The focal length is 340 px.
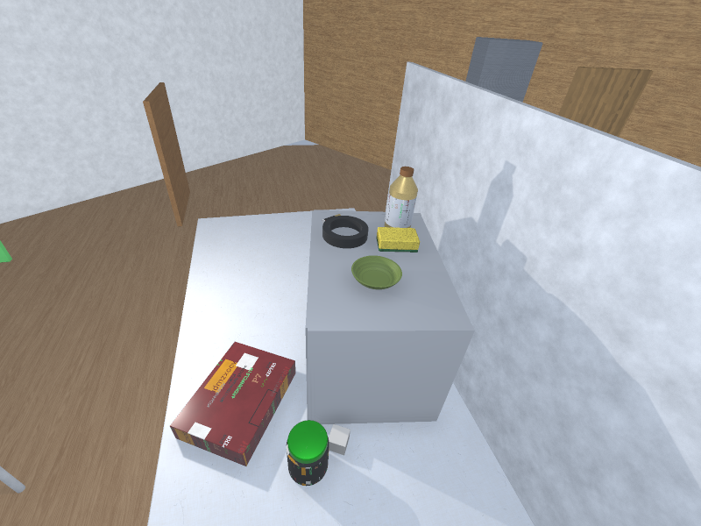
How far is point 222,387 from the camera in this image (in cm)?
73.6

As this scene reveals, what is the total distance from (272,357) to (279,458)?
21.6 cm

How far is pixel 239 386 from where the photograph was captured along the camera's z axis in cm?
74.0

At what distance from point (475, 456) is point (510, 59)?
6.608ft

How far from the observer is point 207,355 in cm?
85.8

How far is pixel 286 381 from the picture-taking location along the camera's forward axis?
2.562 feet

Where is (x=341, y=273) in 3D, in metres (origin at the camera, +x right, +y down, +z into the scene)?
(-0.018, 0.020, 0.681)

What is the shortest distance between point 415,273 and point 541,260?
286 mm

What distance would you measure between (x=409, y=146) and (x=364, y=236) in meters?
0.689

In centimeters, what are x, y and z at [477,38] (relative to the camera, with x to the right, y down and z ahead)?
(70.2, -123.7, 186.7)

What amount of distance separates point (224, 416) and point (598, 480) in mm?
745

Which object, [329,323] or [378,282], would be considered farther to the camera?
[378,282]

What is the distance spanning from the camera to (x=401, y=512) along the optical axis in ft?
2.025

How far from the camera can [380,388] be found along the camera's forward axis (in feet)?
2.192

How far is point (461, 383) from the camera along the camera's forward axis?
1.113 m

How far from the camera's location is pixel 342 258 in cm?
72.2

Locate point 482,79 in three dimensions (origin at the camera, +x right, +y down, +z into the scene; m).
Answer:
(0.736, -1.025, 1.894)

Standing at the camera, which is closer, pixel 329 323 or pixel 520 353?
pixel 329 323

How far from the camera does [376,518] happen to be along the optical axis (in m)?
0.607

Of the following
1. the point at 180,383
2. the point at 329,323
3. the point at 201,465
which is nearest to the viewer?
the point at 329,323

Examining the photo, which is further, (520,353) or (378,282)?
(520,353)

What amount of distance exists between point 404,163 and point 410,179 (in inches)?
25.23

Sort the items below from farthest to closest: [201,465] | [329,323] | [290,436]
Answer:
[201,465]
[290,436]
[329,323]
